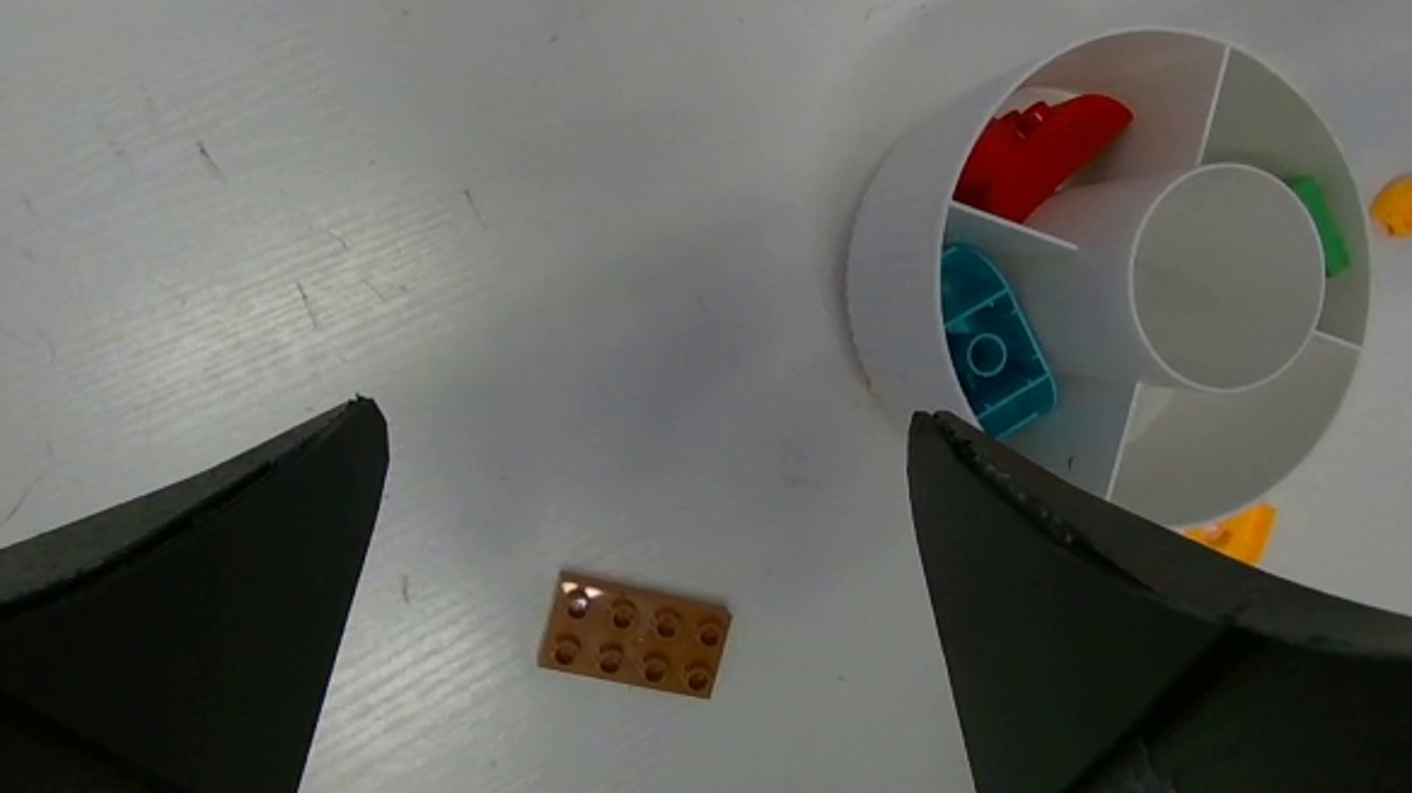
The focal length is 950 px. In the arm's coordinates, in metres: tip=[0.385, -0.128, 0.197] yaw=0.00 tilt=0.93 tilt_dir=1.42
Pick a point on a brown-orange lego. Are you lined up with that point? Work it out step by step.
Brown-orange lego: pixel (612, 632)
Where the gripper would land, going straight down: (565, 378)
Gap right in the picture ~ 0.017 m
Gap up in the picture ~ -0.089 m
Picture right, in the arm's axes = (cos(yaw), sin(yaw)) = (cos(0.00), sin(0.00)) = (1.000, 0.000)
Picture up, in the arm's axes = (-sin(yaw), cos(yaw)) = (0.000, 1.000)
Move = gap right * picture right + gap up * picture up = 0.017 * (1.000, 0.000) + (-0.089) * (0.000, 1.000) = (0.017, -0.089) m
Goal = tip + move = (0.385, -0.128) + (0.017, -0.089) = (0.402, -0.217) m
Distance to move = sqrt(0.017**2 + (-0.089)**2) = 0.091 m
Lined up (within 0.02 m)? 0.091 >= 0.02, so no
